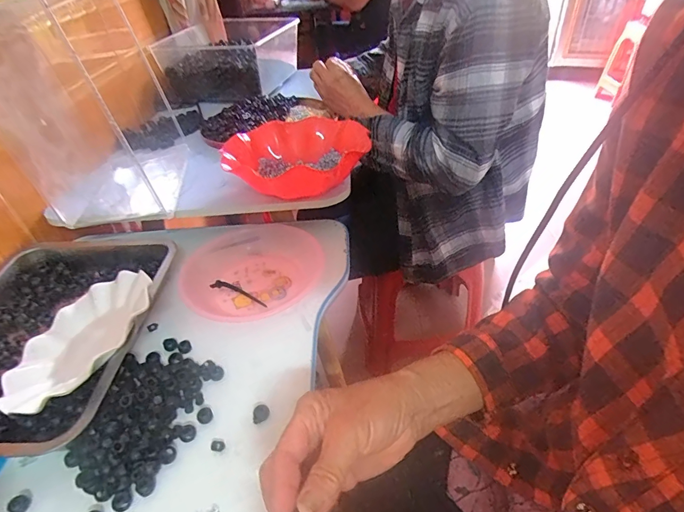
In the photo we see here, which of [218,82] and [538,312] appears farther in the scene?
[218,82]

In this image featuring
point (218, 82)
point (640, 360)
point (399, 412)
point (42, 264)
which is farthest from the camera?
point (218, 82)

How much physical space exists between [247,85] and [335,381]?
0.735 meters

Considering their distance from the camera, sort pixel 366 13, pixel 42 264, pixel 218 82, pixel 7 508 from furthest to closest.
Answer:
pixel 366 13, pixel 218 82, pixel 42 264, pixel 7 508

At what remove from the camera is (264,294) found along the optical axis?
0.552m

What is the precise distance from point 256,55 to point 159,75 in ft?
0.825

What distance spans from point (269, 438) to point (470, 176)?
0.502 m

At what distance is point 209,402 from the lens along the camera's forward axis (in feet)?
1.409

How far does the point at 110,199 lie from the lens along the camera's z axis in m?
0.643

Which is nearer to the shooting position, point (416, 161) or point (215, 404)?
point (215, 404)

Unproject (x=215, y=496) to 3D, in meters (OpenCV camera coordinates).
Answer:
(-0.112, 0.213, 0.359)

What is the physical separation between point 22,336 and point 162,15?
43.17 inches

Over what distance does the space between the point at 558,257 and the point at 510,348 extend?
0.311 ft

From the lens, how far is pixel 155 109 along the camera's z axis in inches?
43.69

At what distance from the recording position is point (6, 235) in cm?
60.6

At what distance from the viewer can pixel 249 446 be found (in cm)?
39.2

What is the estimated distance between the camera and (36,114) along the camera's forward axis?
59.2 cm

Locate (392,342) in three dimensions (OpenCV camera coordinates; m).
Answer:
(0.139, 0.237, 1.099)

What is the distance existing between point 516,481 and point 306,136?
1.913 feet

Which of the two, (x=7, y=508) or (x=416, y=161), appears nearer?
(x=7, y=508)

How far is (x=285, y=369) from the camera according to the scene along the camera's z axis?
0.461m

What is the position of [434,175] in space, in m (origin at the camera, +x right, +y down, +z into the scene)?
(0.158, -0.138, 0.681)

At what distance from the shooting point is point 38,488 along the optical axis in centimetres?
37.6
